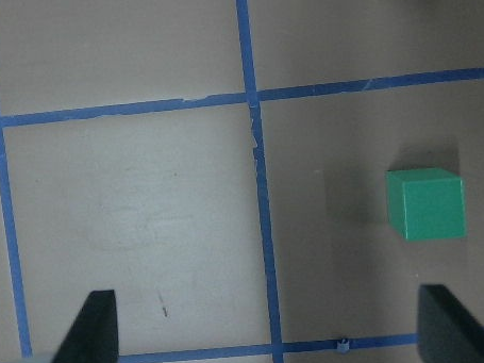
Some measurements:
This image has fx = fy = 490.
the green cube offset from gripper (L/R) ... right 5.9 inches
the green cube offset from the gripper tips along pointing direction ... 9.4 inches
